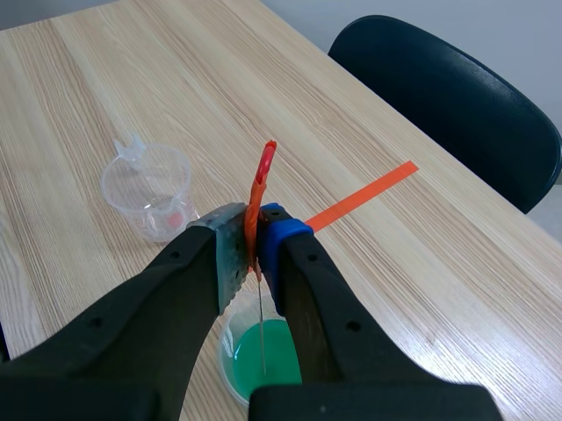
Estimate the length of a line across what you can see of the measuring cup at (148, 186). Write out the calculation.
Real size ≈ 9.3 cm
Endpoints: (122, 214), (181, 153)
Size in the image = √((181 - 122)² + (214 - 153)²) = 85 px
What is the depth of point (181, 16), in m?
0.691
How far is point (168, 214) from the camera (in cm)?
35.1
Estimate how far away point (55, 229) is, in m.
0.419
